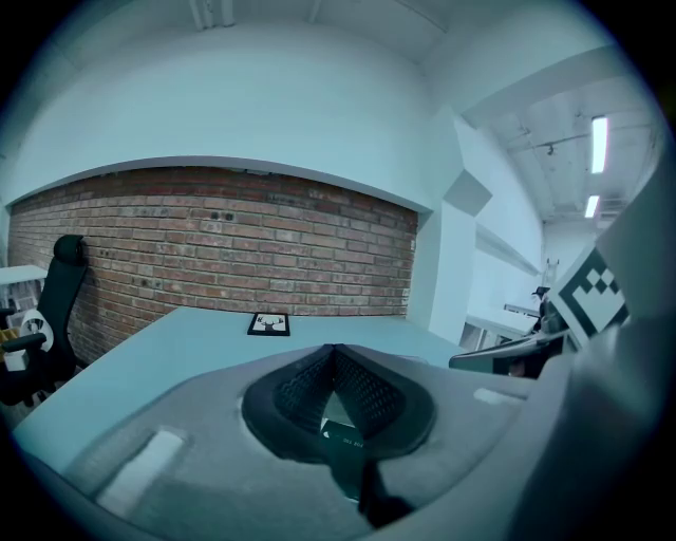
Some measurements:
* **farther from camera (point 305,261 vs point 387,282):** Point 387,282
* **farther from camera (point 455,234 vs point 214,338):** Point 455,234
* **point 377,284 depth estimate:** 89 cm
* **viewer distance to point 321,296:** 79 cm
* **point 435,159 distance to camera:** 78 cm
